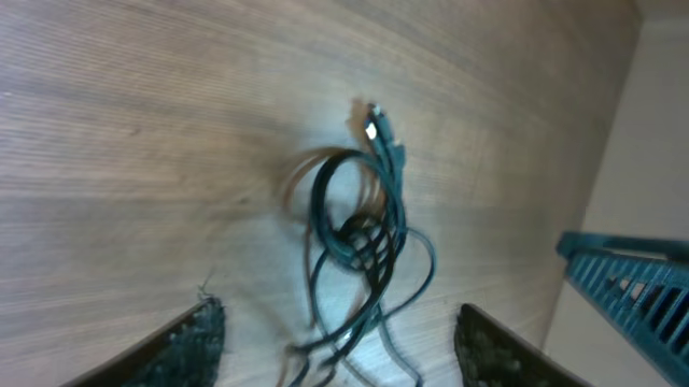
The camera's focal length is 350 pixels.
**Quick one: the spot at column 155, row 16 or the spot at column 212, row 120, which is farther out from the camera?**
spot at column 212, row 120

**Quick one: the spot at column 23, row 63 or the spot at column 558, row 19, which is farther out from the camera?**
spot at column 558, row 19

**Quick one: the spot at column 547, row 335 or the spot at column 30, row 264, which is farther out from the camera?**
spot at column 547, row 335

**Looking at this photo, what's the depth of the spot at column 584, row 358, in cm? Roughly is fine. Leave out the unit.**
75

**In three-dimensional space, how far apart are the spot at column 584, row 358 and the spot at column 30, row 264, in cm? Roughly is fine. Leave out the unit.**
94

